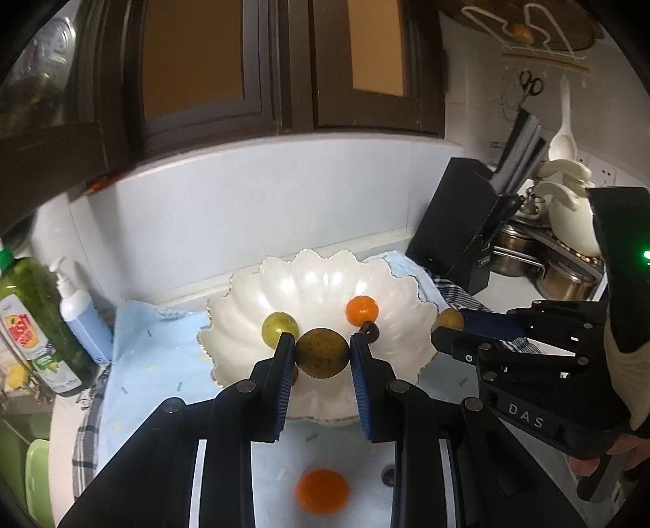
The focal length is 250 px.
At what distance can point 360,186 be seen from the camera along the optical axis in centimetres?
41.0

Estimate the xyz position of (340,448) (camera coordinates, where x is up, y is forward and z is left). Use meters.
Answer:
(-0.172, 0.207, -0.018)

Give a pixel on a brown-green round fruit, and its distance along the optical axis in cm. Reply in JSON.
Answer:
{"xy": [322, 352], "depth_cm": 11.0}

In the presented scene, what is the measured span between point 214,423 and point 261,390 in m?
0.022

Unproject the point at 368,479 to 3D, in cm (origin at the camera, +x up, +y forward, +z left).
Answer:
(-19.2, 17.6, -4.4)

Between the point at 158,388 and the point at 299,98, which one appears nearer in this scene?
the point at 158,388

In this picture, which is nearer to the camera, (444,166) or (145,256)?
(145,256)

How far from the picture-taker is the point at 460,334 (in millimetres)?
140

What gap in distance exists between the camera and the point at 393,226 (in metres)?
0.490

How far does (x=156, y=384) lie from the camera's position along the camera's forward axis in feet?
0.854

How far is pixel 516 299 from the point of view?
0.382 m

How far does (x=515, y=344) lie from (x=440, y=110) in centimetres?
54.1

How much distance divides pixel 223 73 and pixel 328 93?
207 mm

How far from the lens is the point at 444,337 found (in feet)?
0.496

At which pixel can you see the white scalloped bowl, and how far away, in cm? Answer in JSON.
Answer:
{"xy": [244, 292], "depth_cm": 35.0}

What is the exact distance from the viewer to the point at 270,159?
32.1 centimetres

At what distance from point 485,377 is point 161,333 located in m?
0.405

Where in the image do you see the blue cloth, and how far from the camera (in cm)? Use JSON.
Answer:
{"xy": [163, 358], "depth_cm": 29.7}

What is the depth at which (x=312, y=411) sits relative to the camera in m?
0.207

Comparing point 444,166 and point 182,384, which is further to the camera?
point 444,166
